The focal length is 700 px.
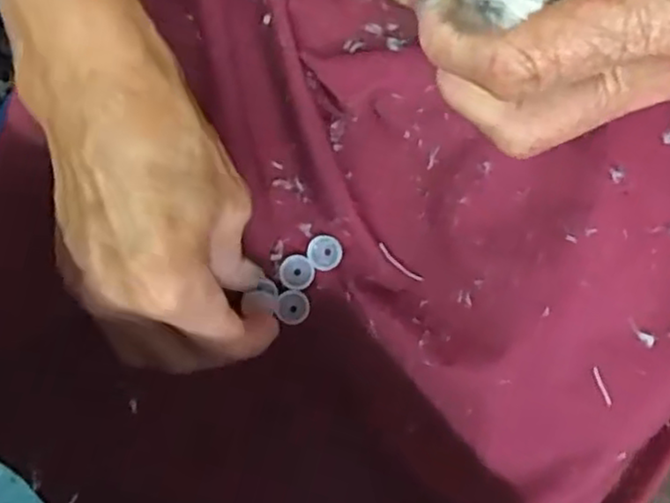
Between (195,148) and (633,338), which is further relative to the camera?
(633,338)

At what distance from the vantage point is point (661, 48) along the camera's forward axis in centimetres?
17.8

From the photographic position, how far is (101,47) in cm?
23.7

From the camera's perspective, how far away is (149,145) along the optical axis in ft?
0.78

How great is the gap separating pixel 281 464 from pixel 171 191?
0.566 feet

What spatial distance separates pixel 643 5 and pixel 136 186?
6.32 inches

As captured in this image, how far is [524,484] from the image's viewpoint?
275 millimetres

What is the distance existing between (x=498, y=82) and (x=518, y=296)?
112 mm

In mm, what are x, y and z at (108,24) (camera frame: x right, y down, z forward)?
(-77, -77, 238)

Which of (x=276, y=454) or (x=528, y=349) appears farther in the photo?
(x=276, y=454)

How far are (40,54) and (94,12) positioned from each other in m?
0.03

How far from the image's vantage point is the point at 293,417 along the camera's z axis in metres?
0.36

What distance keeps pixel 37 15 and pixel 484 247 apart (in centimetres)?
18.8

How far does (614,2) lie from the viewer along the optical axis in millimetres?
176

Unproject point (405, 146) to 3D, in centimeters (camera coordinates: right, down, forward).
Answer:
(3.2, -4.7, 31.8)

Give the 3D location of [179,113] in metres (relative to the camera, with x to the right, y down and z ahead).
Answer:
(-0.054, -0.048, 0.243)

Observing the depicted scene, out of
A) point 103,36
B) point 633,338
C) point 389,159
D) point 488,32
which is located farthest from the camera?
point 389,159

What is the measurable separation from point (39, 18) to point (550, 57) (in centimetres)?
16.9

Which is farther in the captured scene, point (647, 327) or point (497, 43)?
point (647, 327)

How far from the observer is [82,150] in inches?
9.47

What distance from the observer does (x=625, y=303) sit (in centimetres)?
27.2

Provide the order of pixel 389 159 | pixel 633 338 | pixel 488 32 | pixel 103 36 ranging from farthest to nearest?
pixel 389 159
pixel 633 338
pixel 103 36
pixel 488 32

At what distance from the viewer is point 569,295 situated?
269mm
